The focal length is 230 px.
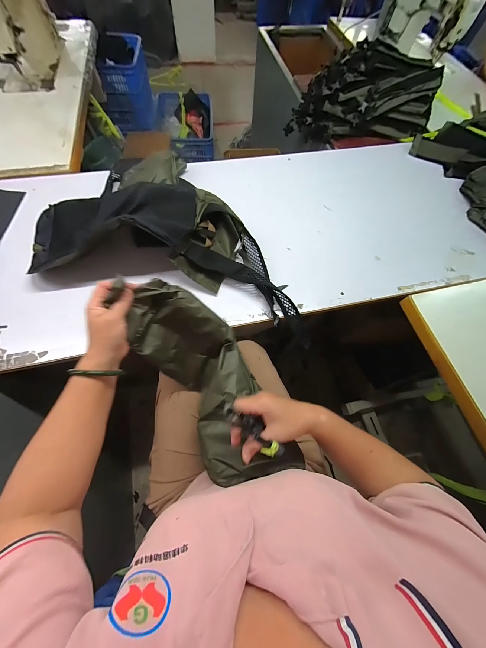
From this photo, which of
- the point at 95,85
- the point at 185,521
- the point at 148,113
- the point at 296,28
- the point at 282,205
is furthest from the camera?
the point at 148,113

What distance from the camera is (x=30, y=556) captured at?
208mm

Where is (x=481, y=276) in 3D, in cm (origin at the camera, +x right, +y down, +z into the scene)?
(68.3, -13.7, 65.5)

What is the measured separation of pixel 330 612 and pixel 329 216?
0.794 metres

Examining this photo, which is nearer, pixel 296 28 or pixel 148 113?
pixel 296 28

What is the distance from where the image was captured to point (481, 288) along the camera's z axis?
0.787 m

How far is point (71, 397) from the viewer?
1.014 feet

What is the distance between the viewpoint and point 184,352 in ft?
1.560

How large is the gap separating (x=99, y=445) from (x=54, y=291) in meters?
0.450

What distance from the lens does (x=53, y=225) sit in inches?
23.90

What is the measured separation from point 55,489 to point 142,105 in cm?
206.2

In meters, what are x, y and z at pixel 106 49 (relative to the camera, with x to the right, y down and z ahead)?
(-0.771, -1.544, 1.288)

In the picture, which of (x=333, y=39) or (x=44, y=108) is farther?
(x=333, y=39)

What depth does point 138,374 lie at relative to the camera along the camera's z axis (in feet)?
3.587

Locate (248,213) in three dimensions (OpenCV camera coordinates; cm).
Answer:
(1.7, -36.9, 76.5)

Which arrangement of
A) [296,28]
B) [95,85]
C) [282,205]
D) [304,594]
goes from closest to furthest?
[304,594] → [282,205] → [95,85] → [296,28]

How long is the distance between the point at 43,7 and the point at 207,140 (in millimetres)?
864

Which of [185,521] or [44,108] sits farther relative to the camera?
[44,108]

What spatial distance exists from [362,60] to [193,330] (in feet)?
3.446

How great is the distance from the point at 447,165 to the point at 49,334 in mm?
1307

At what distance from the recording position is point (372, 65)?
0.750 metres

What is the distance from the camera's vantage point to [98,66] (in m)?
1.230

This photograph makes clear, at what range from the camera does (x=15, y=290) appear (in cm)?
55.2
